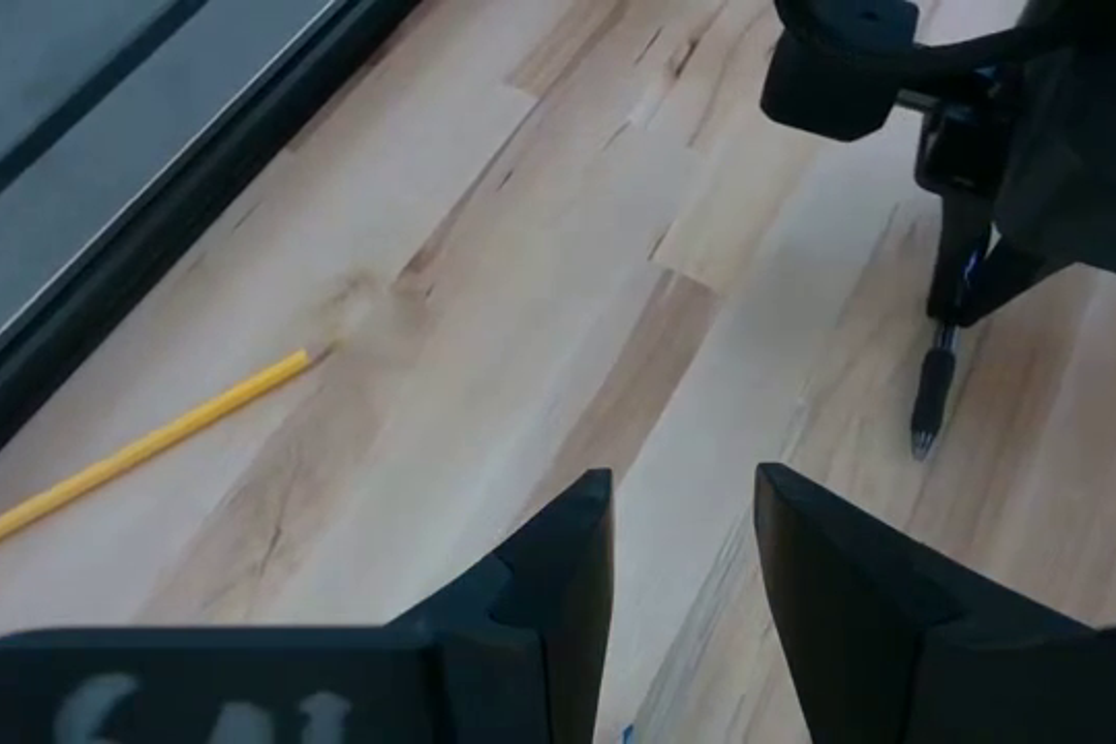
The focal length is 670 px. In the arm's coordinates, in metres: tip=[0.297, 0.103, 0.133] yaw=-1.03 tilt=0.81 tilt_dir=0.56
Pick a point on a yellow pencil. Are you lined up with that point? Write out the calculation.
Yellow pencil: at (50, 499)
Going straight down, the gripper lands at: (660, 611)
Error right in the picture ≈ -0.231 m
Error up in the picture ≈ 0.041 m
Picture right, in the arm's axes = (cos(yaw), sin(yaw)) = (cos(-1.03), sin(-1.03)) = (0.515, -0.857)
Picture up, in the arm's axes = (-sin(yaw), cos(yaw)) = (0.857, 0.515)
Move = error right × picture right + error up × picture up = -0.231 × (0.515, -0.857) + 0.041 × (0.857, 0.515) = (-0.084, 0.219) m
Target = tip + move = (0.297, 0.103) + (-0.084, 0.219) = (0.213, 0.322) m
Distance to move = √((-0.084)² + 0.219²) = 0.235 m
Lined up (within 0.02 m)? 0.235 ≥ 0.02, so no
